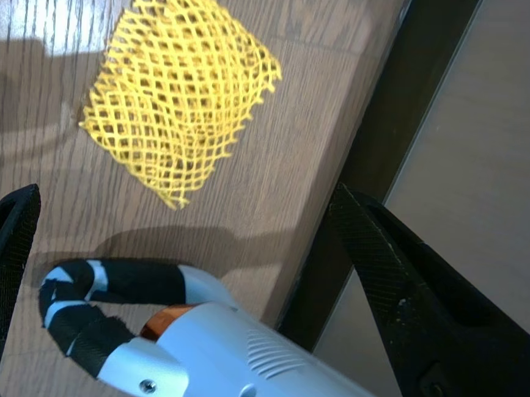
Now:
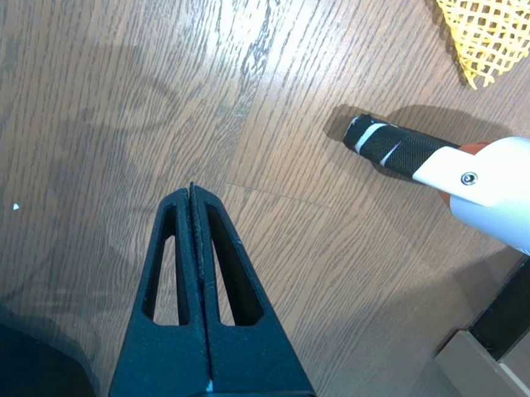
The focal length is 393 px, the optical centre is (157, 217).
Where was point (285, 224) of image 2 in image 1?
[25, 378]
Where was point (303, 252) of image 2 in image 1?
[61, 393]
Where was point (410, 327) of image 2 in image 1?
out of view
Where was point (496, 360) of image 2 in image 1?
out of view
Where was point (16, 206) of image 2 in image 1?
out of view
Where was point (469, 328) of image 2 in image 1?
hidden
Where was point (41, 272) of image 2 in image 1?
out of view
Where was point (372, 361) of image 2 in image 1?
out of view
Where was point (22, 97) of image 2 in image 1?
out of view
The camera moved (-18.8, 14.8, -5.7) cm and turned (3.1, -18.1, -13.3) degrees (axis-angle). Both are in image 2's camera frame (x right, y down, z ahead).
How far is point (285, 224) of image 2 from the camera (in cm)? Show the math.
In image 1: (25, 378)
Lens distortion: small
With the camera's turn undone = (25, 378) rotated by (-3.1, 18.1, 13.3) degrees = (118, 372)
Disparity in x = 118 - 285 = -167 px
Pixels from centre = 118 - 157 = -39 px
Depth = (focal length * move right - pixels from centre * move ahead) / disparity = (393 * (-18.8) - (-39) * (-5.7)) / (-167) = (-7388.4 - 222.3) / (-167) = -7610.7 / (-167) = 45.6 cm
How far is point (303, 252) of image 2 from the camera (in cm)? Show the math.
In image 1: (61, 393)
Lens distortion: small
With the camera's turn undone = (61, 393) rotated by (-3.1, 18.1, 13.3) degrees = (146, 399)
Disparity in x = 146 - 303 = -157 px
Pixels from centre = 146 - 157 = -11 px
Depth = (focal length * move right - pixels from centre * move ahead) / disparity = (393 * (-18.8) - (-11) * (-5.7)) / (-157) = (-7388.4 - 62.7) / (-157) = -7451.1 / (-157) = 47.5 cm
